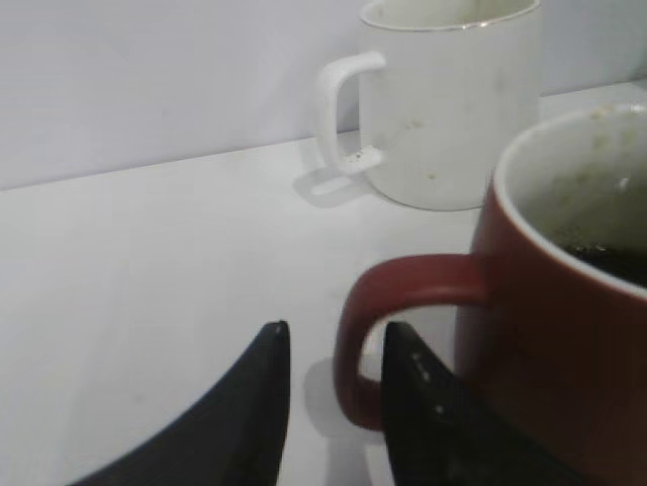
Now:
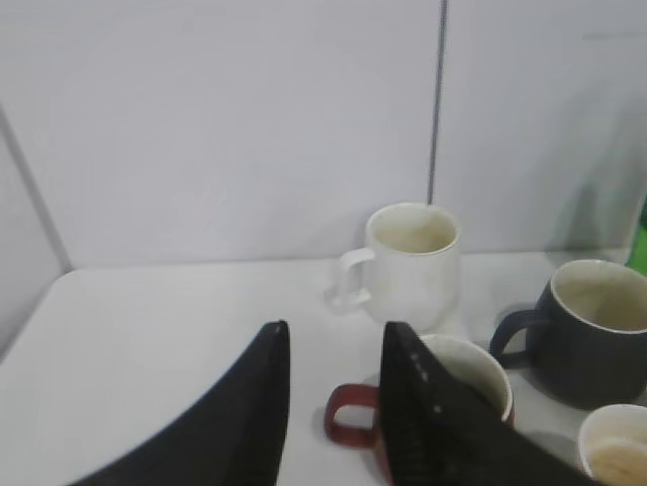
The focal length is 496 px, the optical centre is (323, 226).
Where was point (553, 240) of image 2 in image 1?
[641, 60]
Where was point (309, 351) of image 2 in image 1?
[283, 267]
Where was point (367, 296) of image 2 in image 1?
[375, 157]
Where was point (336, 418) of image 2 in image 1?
[359, 375]
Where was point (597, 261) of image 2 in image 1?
out of view
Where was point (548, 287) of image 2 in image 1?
out of view
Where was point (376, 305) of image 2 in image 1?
[393, 169]
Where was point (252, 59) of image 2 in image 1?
out of view
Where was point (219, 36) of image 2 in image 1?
out of view
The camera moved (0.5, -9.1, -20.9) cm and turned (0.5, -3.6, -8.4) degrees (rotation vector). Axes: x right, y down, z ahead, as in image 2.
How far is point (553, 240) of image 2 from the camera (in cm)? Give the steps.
Match in image 1: (641, 60)
Lens distortion: small
Without the rotation = (641, 60) rotated by (-0.5, 3.6, 8.4) degrees = (708, 110)
Parallax in x = 708 - 553 = 155 px
Pixels from centre = 708 - 323 = 385 px
Depth = (focal length × move right - pixels from centre × move ahead) / parallax = (496 × 0.5 - 385 × (-20.9)) / 155 = (248 - (-8046.5)) / 155 = 8294.5 / 155 = 53.5 cm
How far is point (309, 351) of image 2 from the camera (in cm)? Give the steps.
Match in image 1: (283, 267)
Lens distortion: small
Without the rotation = (283, 267) rotated by (-0.5, 3.6, 8.4) degrees = (308, 267)
Parallax in y = 267 - 351 = -84 px
Pixels from centre = 267 - 226 = 41 px
Depth = (focal length × move down - pixels from centre × move ahead) / parallax = (496 × (-9.1) - 41 × (-20.9)) / (-84) = (-4513.6 - (-856.9)) / (-84) = -3656.7 / (-84) = 43.5 cm
